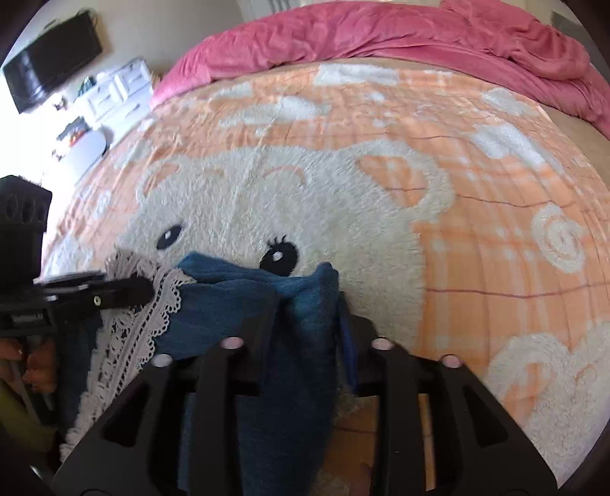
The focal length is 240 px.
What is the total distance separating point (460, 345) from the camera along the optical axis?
94mm

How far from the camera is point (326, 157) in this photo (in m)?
0.204

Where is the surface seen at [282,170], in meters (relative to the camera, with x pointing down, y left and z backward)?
(-0.066, 0.020, -0.206)

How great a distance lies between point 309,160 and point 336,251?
0.102 metres

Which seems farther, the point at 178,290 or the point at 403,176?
the point at 403,176

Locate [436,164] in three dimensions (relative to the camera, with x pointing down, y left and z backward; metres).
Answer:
(-0.068, -0.113, -0.170)

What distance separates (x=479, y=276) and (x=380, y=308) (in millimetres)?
67

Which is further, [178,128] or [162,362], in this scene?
[178,128]

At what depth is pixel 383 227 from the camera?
0.486 feet

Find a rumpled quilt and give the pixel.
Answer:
(381, 34)

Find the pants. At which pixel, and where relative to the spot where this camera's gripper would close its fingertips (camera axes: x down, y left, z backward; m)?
(244, 301), offset (-0.006, 0.033, 0.010)

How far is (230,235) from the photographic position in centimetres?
17.5

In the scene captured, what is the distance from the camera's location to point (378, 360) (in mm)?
71

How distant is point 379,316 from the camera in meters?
0.116

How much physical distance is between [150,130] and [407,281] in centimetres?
59.1

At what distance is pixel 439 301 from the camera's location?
111mm

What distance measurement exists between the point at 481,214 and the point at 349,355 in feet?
0.462

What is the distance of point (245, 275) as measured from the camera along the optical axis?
0.134 m

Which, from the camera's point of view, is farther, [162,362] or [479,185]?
[479,185]
